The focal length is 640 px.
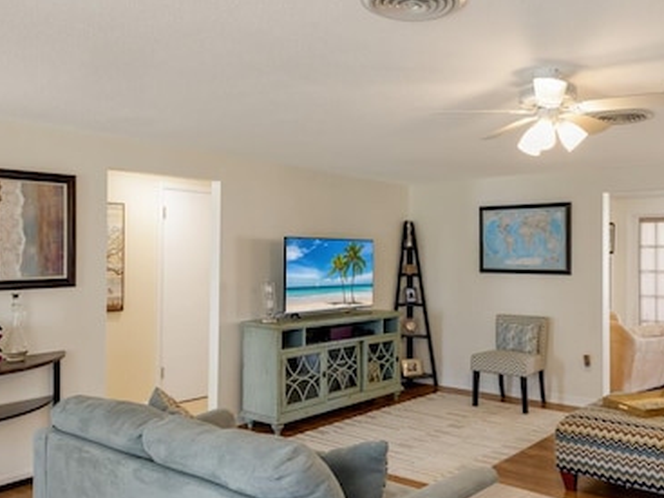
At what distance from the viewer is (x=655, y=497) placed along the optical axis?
11.9ft

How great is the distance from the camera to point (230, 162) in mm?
5231

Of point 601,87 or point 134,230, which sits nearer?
point 601,87

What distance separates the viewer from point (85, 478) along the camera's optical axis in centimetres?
232

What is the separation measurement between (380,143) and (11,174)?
2294mm

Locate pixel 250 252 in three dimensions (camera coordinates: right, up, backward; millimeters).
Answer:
(-661, -27, -5418)

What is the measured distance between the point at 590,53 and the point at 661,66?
0.38 m

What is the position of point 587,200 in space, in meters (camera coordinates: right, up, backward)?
(2.38, 0.45, -5.70)

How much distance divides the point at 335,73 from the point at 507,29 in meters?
0.84

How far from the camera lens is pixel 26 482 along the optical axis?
13.6ft

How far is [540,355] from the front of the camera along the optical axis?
5.79 meters

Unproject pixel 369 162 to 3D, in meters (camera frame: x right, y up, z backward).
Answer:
(0.33, 0.74, -5.39)

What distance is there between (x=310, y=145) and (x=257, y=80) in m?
1.72

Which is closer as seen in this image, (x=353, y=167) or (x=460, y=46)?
(x=460, y=46)

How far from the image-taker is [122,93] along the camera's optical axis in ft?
10.6

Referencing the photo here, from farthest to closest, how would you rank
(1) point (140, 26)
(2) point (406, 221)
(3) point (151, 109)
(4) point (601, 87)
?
(2) point (406, 221)
(3) point (151, 109)
(4) point (601, 87)
(1) point (140, 26)

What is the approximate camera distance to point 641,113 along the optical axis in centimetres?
272

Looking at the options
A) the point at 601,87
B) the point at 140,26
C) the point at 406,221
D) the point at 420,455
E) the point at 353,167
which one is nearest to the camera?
the point at 140,26

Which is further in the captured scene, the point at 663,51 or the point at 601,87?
the point at 601,87

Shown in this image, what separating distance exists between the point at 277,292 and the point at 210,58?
125 inches

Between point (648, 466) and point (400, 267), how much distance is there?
3802mm

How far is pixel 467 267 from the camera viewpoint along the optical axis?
6.61m

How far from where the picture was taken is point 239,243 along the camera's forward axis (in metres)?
5.33
